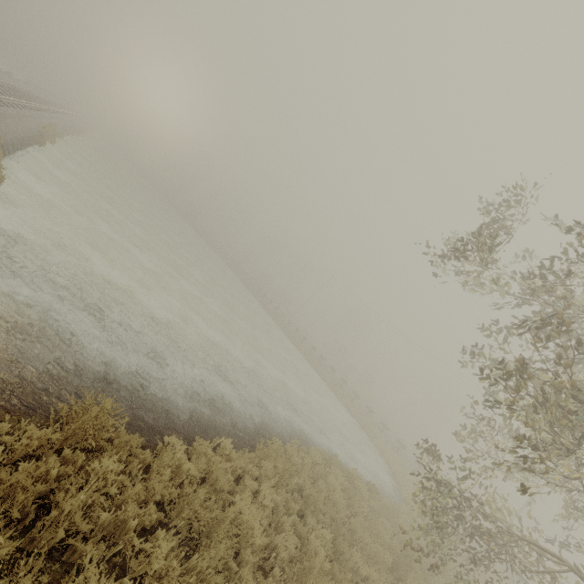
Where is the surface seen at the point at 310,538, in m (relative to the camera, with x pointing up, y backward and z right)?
(-5.69, -6.73, 0.43)

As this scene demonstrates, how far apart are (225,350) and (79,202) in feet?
40.7

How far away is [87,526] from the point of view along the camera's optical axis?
3.38m

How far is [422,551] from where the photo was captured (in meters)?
7.53

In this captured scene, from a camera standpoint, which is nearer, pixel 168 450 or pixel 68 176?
pixel 168 450

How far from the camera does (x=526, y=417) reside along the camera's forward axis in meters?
4.34

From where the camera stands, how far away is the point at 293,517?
21.5 feet

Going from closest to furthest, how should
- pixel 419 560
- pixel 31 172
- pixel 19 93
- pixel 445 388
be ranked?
pixel 419 560 → pixel 31 172 → pixel 19 93 → pixel 445 388

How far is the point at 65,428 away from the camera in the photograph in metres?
4.35

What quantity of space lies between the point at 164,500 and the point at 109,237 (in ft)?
48.0

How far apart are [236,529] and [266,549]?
1276mm

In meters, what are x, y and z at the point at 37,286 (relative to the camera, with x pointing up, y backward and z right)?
(0.15, -7.23, -6.29)

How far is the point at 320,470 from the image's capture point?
9742mm

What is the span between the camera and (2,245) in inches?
298

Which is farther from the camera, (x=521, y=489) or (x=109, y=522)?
(x=521, y=489)

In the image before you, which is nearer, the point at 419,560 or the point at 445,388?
the point at 419,560

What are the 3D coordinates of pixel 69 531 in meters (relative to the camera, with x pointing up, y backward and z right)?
(-2.73, -3.33, -2.54)

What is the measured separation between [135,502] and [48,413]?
2.07 m

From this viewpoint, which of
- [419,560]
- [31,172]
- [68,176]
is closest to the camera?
[419,560]

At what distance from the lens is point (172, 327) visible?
1172 centimetres

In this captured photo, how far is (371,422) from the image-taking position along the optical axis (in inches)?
986
